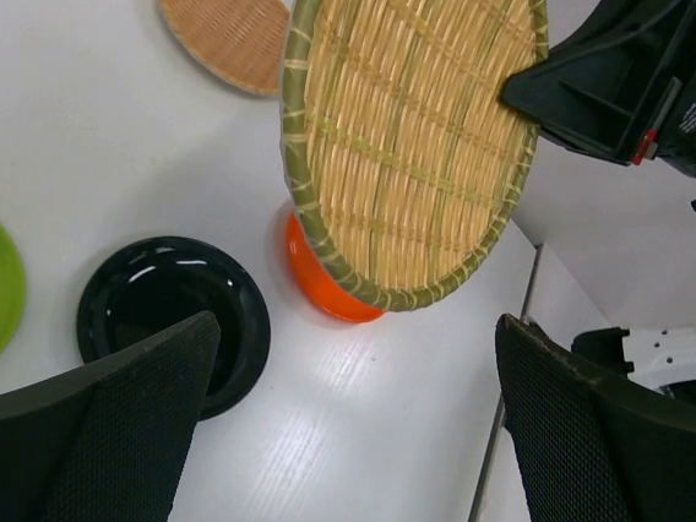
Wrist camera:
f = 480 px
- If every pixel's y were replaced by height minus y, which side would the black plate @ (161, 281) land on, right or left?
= left
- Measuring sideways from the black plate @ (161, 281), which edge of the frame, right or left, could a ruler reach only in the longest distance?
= right
